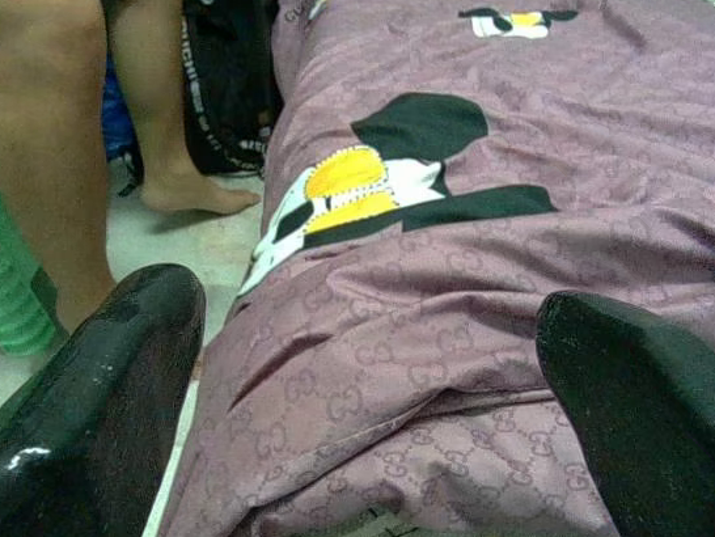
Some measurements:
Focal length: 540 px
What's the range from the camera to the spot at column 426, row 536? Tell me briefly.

About 0.245 m.

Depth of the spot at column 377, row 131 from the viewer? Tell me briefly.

The camera is 0.447 m from the spot at column 377, row 131.

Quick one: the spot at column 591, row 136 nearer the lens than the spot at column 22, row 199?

Yes

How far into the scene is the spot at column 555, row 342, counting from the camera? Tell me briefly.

It's 0.097 m away.

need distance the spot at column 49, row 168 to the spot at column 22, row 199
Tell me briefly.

I get 0.051 m.

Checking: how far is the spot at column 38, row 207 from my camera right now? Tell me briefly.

I'd estimate 0.581 m.

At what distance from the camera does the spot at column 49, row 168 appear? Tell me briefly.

Around 0.558 m.

